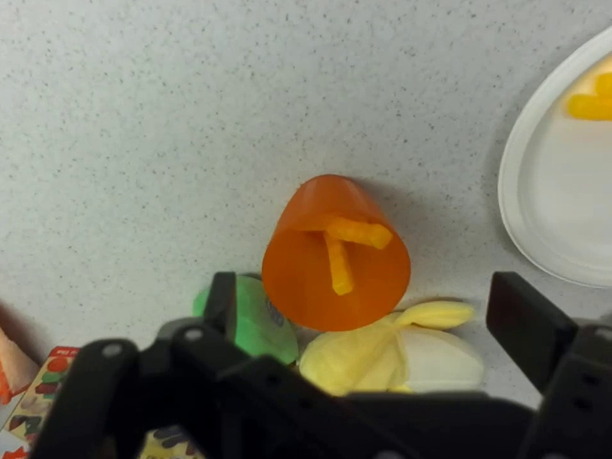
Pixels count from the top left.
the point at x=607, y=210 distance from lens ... 31.8 cm
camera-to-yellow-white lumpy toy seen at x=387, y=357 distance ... 31.9 cm
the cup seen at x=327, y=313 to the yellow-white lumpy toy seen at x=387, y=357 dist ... 7.0 cm
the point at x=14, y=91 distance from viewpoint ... 28.0 cm
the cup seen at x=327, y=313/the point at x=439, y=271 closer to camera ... The cup seen at x=327, y=313
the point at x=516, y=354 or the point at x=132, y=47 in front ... The point at x=516, y=354
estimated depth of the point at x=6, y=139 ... 29.5 cm
